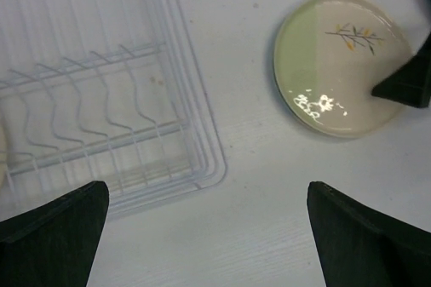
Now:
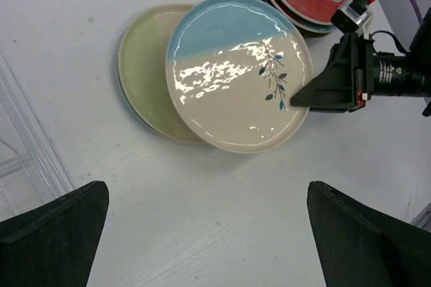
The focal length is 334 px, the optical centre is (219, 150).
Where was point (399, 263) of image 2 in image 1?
on the gripper
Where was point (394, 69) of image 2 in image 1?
moved
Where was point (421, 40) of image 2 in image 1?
moved
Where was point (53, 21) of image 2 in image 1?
[223, 5]
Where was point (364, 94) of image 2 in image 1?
moved
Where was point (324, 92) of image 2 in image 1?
moved
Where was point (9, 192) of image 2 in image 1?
[168, 149]
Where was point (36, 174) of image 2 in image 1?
[190, 137]
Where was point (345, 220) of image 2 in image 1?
on the gripper
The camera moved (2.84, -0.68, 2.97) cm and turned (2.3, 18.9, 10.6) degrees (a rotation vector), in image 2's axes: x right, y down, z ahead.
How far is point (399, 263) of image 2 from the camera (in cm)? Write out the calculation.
Match in image 1: it moves with the camera, so can't triangulate
Depth by eye ~ 7.4 cm
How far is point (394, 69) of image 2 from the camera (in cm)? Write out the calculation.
Match in image 1: it moved, so can't triangulate
Depth by eye ~ 43.1 cm
